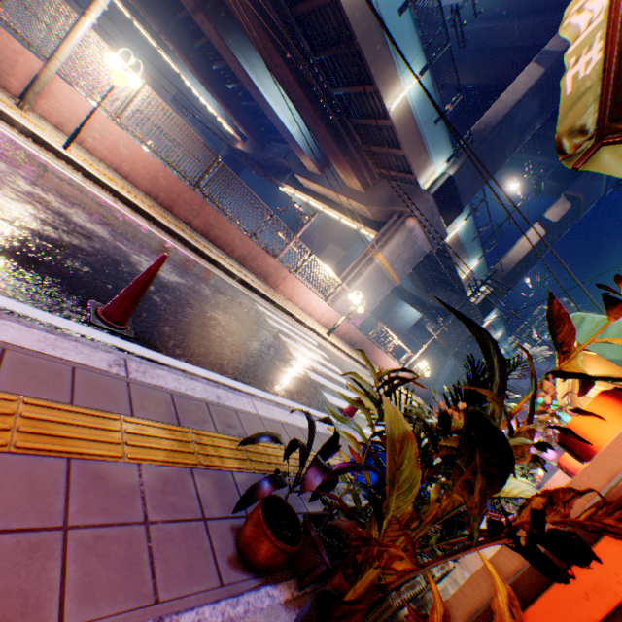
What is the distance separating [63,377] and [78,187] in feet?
18.4

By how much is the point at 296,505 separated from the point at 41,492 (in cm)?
171

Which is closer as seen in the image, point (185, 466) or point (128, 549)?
point (128, 549)

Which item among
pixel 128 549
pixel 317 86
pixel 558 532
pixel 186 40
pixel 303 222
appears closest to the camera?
pixel 558 532

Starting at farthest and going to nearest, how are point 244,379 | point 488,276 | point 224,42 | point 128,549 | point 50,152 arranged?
1. point 488,276
2. point 224,42
3. point 50,152
4. point 244,379
5. point 128,549

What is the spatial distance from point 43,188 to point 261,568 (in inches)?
221

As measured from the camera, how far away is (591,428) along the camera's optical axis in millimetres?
3709

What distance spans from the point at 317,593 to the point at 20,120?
27.7 feet

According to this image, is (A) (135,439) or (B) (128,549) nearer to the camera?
(B) (128,549)

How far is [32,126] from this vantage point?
6043 millimetres

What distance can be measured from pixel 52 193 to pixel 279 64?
14003 mm

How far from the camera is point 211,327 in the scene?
4906 mm

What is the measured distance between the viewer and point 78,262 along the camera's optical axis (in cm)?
350

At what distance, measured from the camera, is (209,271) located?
8.09 metres

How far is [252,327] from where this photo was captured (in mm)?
6699

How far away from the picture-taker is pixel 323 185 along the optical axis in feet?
75.3

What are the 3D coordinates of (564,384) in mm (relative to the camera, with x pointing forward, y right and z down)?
(5898, 4802, 1392)

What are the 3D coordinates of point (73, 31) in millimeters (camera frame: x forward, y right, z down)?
(6277, -4796, -5640)

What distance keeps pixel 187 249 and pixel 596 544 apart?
871 cm

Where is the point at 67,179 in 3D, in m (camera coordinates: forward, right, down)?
(5.70, -4.46, -2.41)

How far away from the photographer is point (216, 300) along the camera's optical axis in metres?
6.32

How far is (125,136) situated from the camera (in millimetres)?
8070

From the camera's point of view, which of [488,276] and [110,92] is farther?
[488,276]
